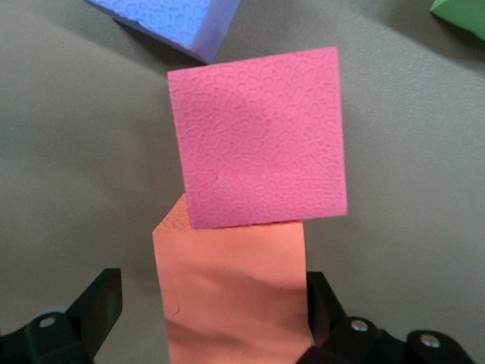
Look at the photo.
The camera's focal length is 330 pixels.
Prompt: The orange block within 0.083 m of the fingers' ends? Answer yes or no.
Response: Yes

